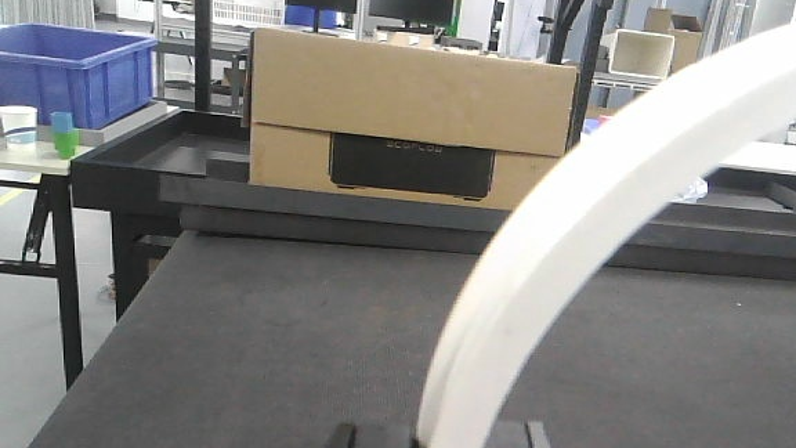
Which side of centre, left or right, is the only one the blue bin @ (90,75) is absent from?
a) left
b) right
b)

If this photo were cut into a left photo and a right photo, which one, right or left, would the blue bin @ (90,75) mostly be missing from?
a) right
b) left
a)

